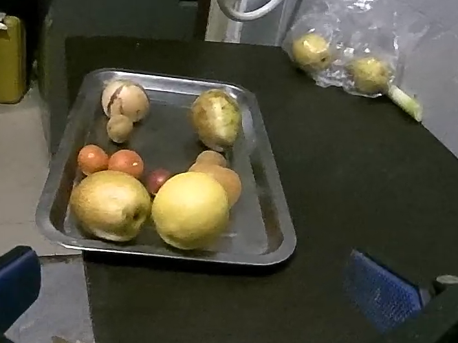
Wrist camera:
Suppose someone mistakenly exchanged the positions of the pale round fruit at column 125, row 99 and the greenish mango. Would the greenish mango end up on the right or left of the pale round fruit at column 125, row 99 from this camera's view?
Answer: left
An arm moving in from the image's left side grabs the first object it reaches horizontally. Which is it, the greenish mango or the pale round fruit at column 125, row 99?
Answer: the pale round fruit
